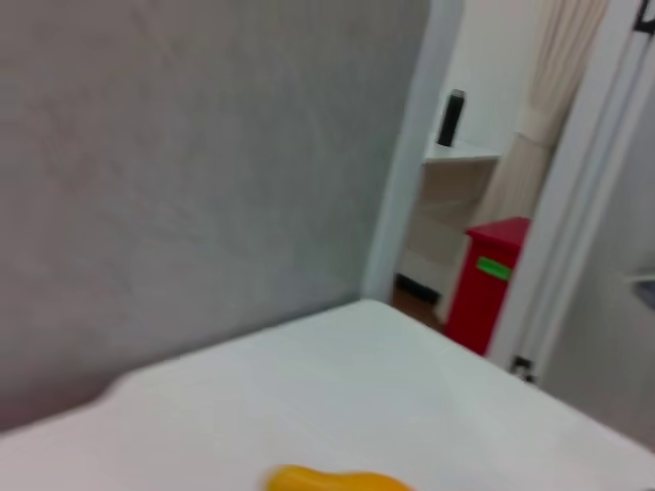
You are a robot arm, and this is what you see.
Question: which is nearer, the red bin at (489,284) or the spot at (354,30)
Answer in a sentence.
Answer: The spot at (354,30) sits closer.

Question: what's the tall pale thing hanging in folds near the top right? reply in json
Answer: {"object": "curtain"}

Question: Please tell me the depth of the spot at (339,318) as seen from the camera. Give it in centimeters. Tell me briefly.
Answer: Approximately 73.4 cm.

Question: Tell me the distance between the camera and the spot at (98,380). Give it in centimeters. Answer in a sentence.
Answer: The spot at (98,380) sits about 53.2 cm away.

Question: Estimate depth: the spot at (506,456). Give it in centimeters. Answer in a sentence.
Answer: It's about 56.2 cm away.

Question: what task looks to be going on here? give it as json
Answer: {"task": "unclear", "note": "the camera is over a white surface with a yellow-orange object partly in view, but no action can be seen"}

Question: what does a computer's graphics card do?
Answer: it handles the work of drawing images and video for the screen.

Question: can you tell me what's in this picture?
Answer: a blurry, tilted view over a white surface with a rounded yellow-orange object at the bottom edge, a grey panel behind it, and a curtain and other furnishings in the background.

